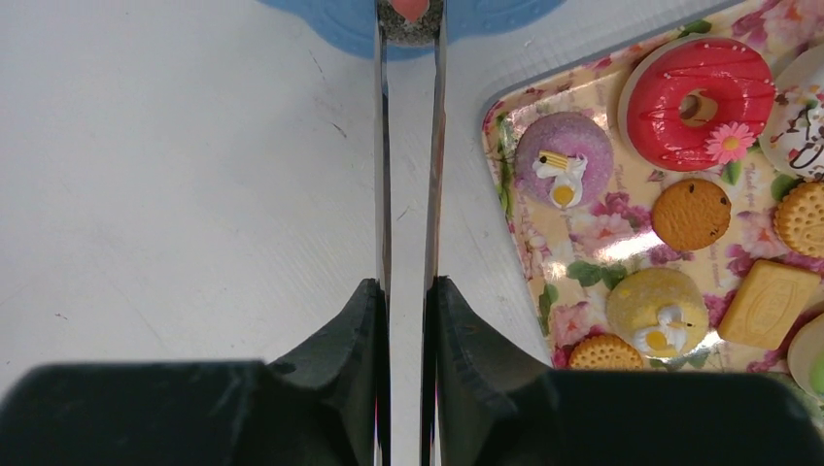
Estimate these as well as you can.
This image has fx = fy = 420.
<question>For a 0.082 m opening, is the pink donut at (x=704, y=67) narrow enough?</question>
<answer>yes</answer>
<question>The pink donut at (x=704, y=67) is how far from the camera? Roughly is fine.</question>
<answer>0.20 m</answer>
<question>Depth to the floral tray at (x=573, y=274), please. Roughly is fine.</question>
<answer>0.28 m</answer>
